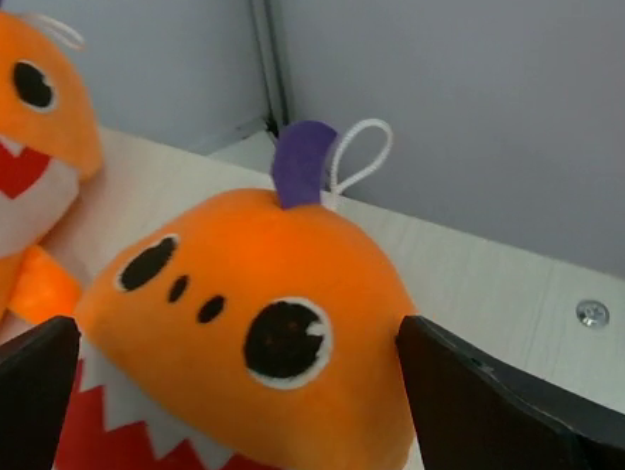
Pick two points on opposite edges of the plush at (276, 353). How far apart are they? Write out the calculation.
Real size ≈ 8.4 cm
Edge pixels: (82, 352), (396, 355)
Size in pixels = √((396 - 82)² + (355 - 352)²) = 314 px
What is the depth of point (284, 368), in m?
0.134
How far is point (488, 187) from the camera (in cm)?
41.1
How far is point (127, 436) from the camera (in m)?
0.138
